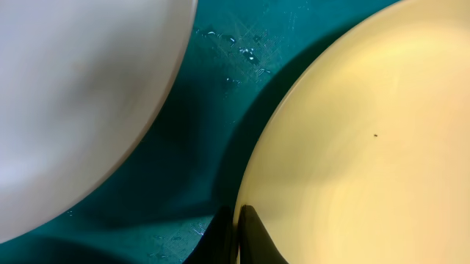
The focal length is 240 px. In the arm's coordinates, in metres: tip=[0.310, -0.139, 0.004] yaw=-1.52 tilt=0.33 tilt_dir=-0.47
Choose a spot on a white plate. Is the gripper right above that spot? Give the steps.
White plate: at (92, 51)
Going straight down, the gripper lands at: (230, 204)
Gap right in the image ≈ -0.049 m
Gap up in the image ≈ 0.063 m
Image right, in the arm's axes = (cos(yaw), sin(yaw)) = (cos(-1.52), sin(-1.52)) = (0.051, -0.999)
Image up, in the arm's axes = (-sin(yaw), cos(yaw)) = (0.999, 0.051)
Move = gap right * image right + gap up * image up = -0.049 * (0.051, -0.999) + 0.063 * (0.999, 0.051) = (0.060, 0.052) m
Target = tip + move = (0.310, -0.139) + (0.060, 0.052) = (0.370, -0.087) m
Distance to move = sqrt(0.060^2 + 0.052^2) = 0.079 m
Lined up (within 0.02 m)? 0.079 >= 0.02, so no
